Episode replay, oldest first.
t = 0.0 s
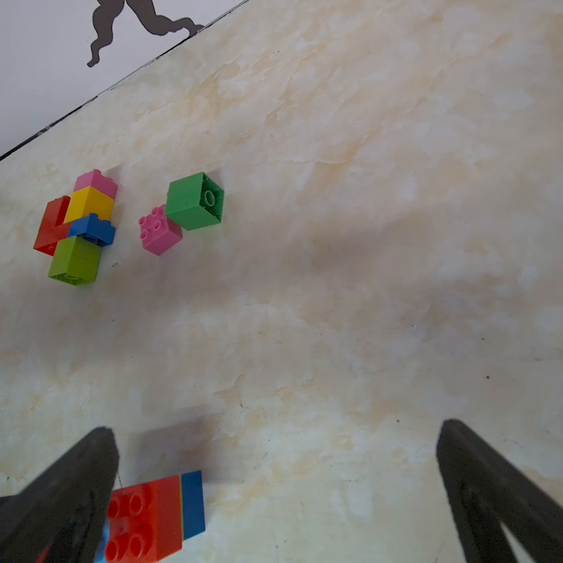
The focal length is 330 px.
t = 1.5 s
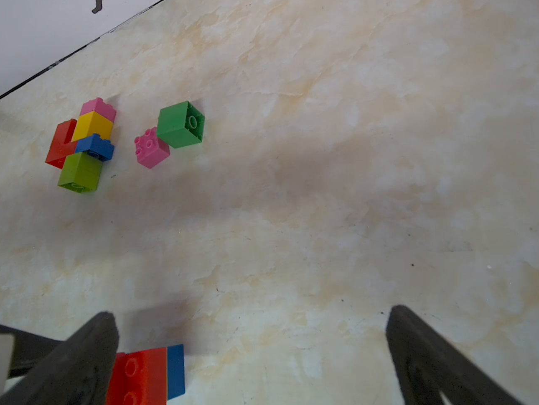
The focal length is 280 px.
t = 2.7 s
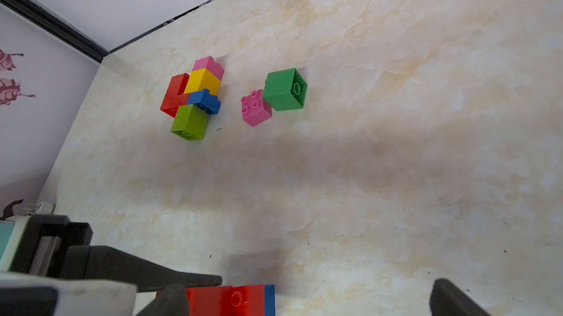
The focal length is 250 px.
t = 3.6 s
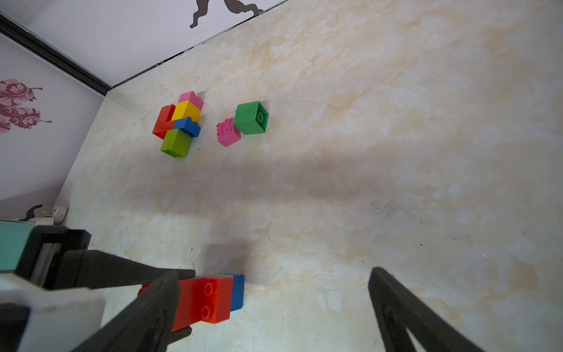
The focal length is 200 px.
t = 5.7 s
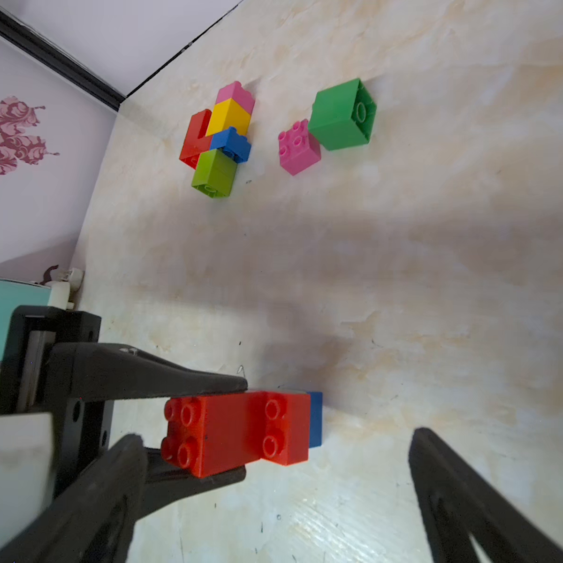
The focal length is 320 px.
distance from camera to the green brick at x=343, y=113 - 23.4 centimetres
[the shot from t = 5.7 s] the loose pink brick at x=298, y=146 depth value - 26.9 centimetres
